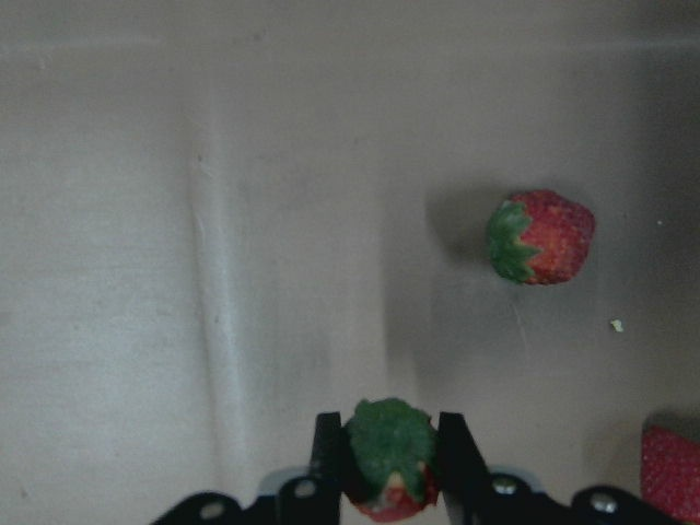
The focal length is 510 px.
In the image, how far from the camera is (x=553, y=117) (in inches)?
7.04

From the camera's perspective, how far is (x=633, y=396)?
198 millimetres

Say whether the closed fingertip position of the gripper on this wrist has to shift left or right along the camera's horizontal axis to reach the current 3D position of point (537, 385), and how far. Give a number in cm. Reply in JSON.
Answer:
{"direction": "right", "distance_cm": 6.0}

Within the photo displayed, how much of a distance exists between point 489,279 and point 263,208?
87mm

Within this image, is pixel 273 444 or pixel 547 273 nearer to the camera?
pixel 547 273

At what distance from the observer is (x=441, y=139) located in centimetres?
17.9

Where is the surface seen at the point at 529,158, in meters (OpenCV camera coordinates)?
(0.063, -0.037, 0.181)

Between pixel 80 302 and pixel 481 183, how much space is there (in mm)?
152

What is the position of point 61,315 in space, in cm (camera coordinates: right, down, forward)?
(-10.7, 2.0, 18.7)

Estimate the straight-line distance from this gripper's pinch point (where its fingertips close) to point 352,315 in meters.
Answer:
0.049

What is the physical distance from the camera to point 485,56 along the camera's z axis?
17.4cm

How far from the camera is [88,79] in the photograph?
0.173 meters

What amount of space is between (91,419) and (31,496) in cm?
4.2

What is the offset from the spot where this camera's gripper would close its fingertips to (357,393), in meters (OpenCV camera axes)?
(-0.010, -0.008, 0.035)

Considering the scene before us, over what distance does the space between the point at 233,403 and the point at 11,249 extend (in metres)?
0.098

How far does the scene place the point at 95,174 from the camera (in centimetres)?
17.9

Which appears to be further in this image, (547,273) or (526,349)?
(526,349)

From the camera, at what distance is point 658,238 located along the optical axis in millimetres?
187

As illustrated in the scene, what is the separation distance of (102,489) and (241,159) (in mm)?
141

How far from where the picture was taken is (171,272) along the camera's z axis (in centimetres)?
18.5

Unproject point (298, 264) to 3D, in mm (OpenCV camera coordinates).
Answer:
(-20, 1, 186)

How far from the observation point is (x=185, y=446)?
0.647 feet

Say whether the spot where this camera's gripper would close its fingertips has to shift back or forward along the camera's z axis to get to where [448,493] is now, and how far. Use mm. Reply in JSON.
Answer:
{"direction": "back", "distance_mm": 29}

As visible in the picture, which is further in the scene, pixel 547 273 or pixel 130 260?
pixel 130 260

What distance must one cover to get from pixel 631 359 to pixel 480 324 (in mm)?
61
